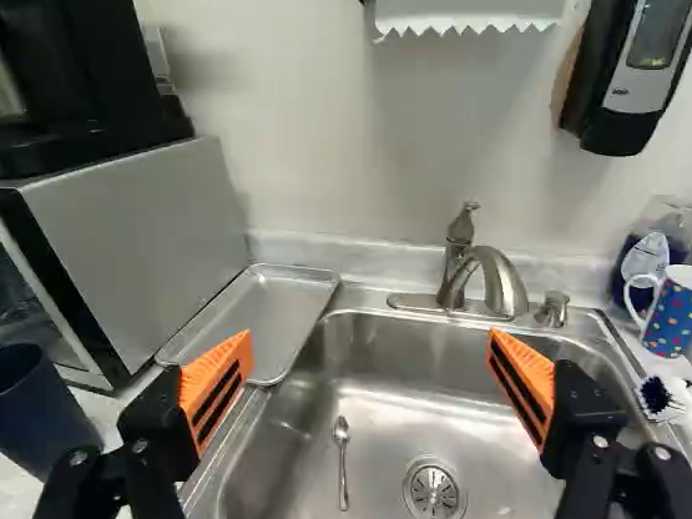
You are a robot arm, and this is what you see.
Point (168, 131) is less than 20 cm from camera, true? Answer: No
Give the depth of point (258, 134) relative to the camera. I need it in cm. Just the number. Answer: 61.2
Could you estimate how far point (297, 38) is from the camera (cm)? Just the number. Answer: 50.9
Depth reading at point (297, 185) (cm)? Just the number. Answer: 64.4
What's the front-to-back distance from point (55, 278) to point (353, 100), relative to the camera (cm)? Just the number. Answer: 19.9
Length of the straight line joining point (297, 38) and point (297, 185) (cm)? Just the number. Answer: 25.4
How much distance separates the camera from point (469, 104) (cm)? Just the number. Answer: 48.3
What distance is there between point (469, 104) and point (353, 100) (cm)? Just the number. Answer: 20.0
